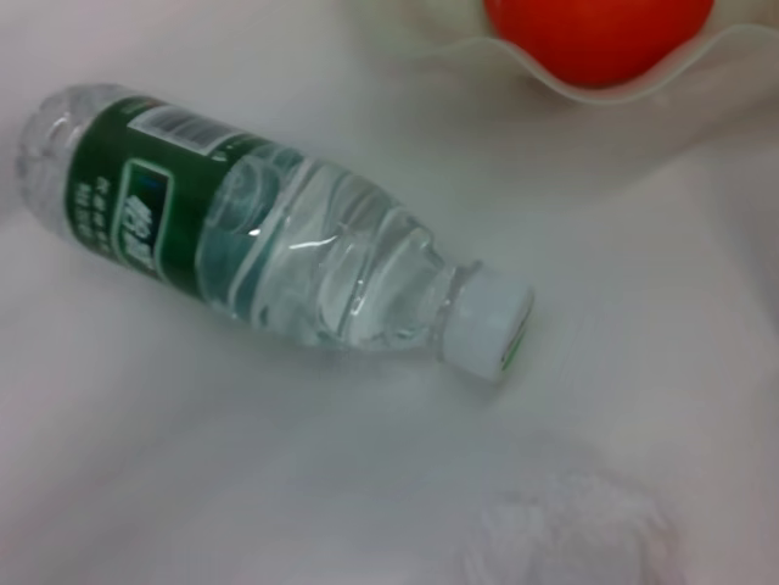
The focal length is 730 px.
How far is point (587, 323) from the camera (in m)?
0.250
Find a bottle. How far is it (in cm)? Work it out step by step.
Position in the image: (262, 250)
Opposite edges: (21, 142), (521, 331)
Apparent span = √((521 - 21)² + (331 - 142)²) = 535 px
Physical span ≈ 17.7 cm
Distance = focal length × physical span / apparent span = 730 × 17.7 / 535 = 24.2 cm
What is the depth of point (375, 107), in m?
0.300
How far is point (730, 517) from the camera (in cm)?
22.0
